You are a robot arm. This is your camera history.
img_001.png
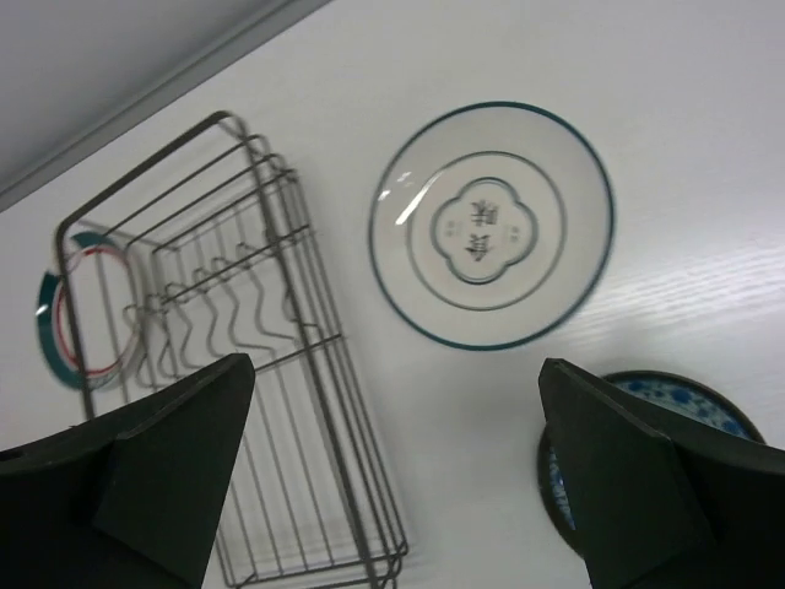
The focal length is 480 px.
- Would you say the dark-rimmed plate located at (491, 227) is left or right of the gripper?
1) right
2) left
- 1
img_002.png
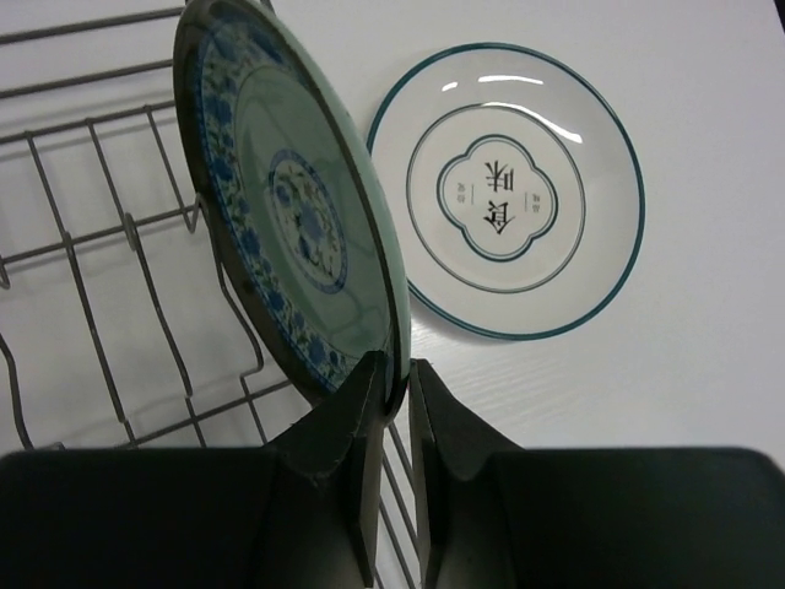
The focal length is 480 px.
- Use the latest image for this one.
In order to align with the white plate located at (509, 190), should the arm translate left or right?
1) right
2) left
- 1
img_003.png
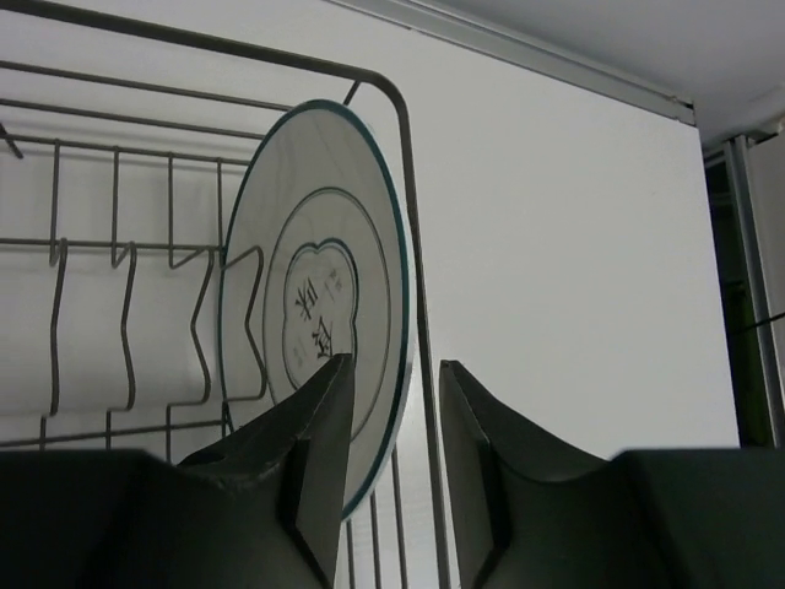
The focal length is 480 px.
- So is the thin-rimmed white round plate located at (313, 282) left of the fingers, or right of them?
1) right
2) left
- 2
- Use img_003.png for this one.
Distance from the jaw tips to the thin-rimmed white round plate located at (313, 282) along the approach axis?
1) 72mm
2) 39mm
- 1
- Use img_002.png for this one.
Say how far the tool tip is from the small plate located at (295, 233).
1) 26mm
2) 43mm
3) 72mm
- 3
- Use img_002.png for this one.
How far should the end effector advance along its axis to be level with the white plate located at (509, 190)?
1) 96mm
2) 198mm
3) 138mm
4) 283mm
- 2
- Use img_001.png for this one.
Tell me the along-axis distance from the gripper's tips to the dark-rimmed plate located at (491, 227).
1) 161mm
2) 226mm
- 2
